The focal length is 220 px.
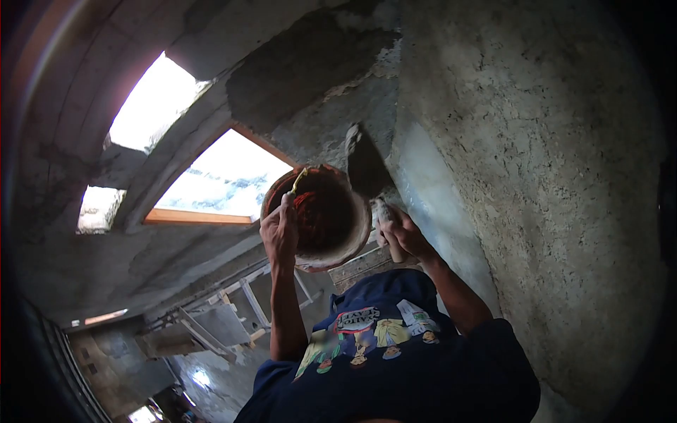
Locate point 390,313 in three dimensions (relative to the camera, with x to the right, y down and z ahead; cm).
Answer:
(8.9, 18.8, 36.0)

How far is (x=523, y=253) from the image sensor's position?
53.0 cm

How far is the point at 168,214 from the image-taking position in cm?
90.0

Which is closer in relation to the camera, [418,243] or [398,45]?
[418,243]

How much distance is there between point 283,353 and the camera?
13.57 inches

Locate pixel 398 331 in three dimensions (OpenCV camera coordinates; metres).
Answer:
(0.086, 0.182, 0.287)

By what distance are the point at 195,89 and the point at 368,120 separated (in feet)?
3.026

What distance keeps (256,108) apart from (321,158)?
69.8 centimetres

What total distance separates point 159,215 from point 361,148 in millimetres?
1065

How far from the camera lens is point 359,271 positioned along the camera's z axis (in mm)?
807

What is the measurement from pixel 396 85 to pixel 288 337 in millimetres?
1102

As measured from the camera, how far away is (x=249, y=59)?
1.490 ft

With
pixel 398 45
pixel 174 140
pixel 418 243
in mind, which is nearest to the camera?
pixel 418 243

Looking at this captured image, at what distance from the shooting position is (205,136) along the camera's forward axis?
609 mm

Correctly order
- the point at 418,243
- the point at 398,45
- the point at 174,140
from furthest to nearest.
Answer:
the point at 398,45 → the point at 174,140 → the point at 418,243

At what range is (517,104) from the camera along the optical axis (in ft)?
1.035

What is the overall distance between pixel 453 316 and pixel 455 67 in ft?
2.087

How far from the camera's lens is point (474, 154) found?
0.633m

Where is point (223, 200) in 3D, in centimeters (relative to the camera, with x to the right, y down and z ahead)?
(-80.3, -7.2, 131.5)

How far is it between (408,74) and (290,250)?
825 millimetres

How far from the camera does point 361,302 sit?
1.594 feet
